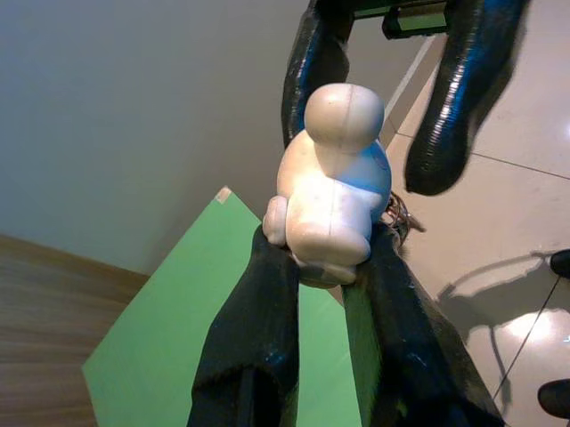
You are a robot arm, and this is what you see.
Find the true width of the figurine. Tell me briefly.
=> 1.1 in or so.
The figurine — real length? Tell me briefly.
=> Around 1.7 in, longest side.
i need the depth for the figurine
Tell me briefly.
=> The figurine sits about 3.1 in away.
